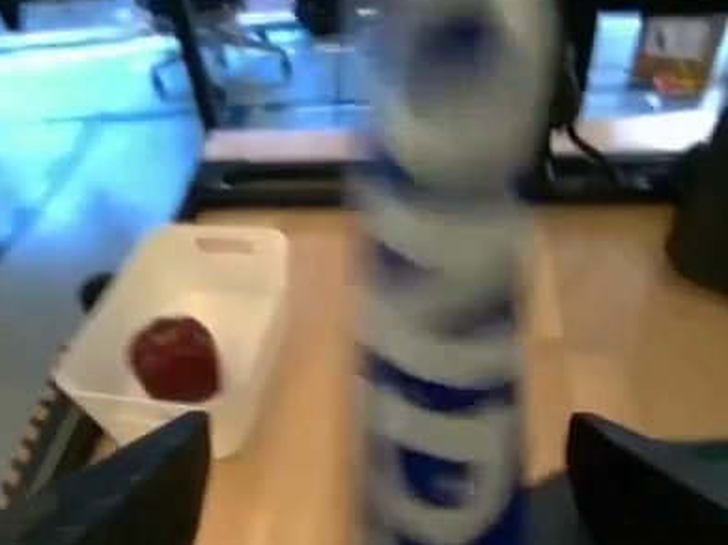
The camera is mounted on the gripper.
Compared with the jaws, is the dark-red fruit on the left or the right? Return JSON.
Answer:
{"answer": "left"}
How far does the hand need to go straight ahead to be even with the dark-red fruit, in cm? Return JSON.
Answer:
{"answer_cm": 32.0}
